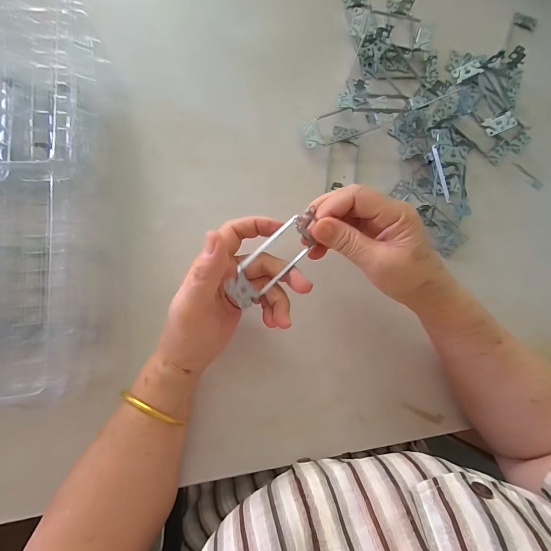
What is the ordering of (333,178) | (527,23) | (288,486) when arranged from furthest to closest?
(527,23) → (333,178) → (288,486)

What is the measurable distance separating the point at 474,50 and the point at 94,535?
2.203 ft

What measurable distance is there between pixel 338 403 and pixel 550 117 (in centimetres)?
46.1

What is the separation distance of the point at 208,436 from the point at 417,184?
374mm

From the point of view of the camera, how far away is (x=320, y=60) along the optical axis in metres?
0.582

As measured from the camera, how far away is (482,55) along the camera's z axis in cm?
40.3

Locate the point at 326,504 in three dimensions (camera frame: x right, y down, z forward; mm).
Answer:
(37, 166, 222)

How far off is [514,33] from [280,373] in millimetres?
559

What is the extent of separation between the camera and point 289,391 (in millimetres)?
323

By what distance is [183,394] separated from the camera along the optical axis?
26.7 cm

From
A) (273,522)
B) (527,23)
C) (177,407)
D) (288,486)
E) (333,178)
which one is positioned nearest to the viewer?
(273,522)

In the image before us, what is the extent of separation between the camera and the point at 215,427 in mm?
307

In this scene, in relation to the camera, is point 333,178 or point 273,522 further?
point 333,178

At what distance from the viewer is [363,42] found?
38.7 cm

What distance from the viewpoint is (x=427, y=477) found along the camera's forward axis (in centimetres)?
22.6

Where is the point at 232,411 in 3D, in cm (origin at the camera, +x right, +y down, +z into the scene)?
(-4.4, 13.9, 31.3)

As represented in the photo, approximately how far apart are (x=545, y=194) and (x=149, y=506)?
565 mm

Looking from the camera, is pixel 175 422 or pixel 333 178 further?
pixel 333 178

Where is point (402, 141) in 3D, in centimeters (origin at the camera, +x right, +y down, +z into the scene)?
(15.9, -16.8, 38.5)

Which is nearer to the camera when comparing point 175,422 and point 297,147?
point 175,422

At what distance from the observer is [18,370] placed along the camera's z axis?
25.3 cm

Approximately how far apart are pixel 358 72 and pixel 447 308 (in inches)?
12.74

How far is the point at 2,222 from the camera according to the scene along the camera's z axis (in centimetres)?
24.8
